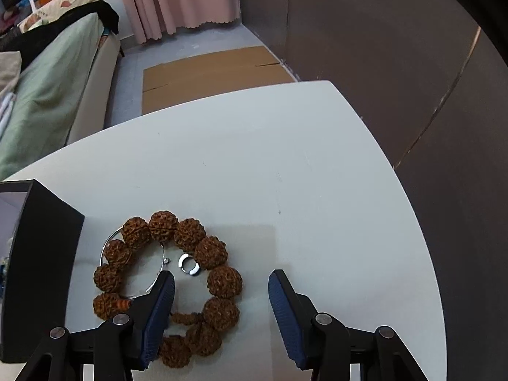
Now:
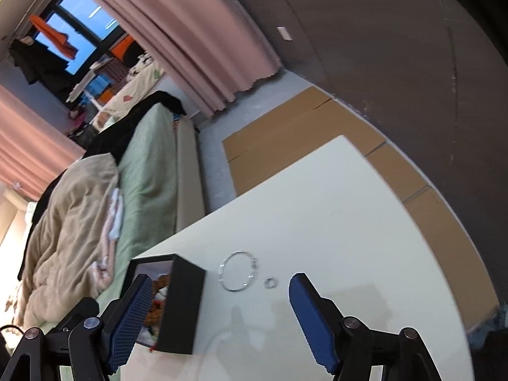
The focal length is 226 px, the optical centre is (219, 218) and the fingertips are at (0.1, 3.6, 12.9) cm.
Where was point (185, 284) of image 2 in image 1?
[45, 233]
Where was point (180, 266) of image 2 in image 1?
[39, 202]
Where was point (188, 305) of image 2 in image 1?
[48, 271]
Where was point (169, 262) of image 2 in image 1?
[28, 193]
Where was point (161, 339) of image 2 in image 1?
[6, 330]
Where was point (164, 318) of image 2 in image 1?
[8, 295]
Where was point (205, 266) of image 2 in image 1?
[85, 210]
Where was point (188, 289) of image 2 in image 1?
[52, 244]
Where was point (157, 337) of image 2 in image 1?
[0, 329]
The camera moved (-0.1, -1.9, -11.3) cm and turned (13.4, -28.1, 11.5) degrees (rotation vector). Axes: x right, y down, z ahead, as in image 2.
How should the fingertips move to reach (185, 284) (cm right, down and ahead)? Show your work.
Same point in image 1: (45, 233)
Lens distortion: too large to triangulate
Estimated depth ≈ 25.6 cm
Right of the camera ≈ -4.0 cm
Down from the camera ≈ 7.7 cm
From the fingertips = (right, down, depth) - fingertips = (-4.0, 7.7, 25.6) - (0.1, 3.6, 12.9) = (-4.1, 4.1, 12.7) cm
Between the fingers? no
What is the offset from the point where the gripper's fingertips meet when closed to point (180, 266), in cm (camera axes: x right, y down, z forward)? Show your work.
Same point in image 1: (39, 202)
Lens distortion: too large to triangulate
Estimated depth ≈ 25.6 cm
Right of the camera ≈ -4.5 cm
Down from the camera ≈ 5.6 cm
From the fingertips = (right, down, depth) - fingertips = (-4.5, 5.6, 25.6) - (0.1, 3.6, 12.9) = (-4.6, 2.0, 12.7) cm
Between the fingers? no
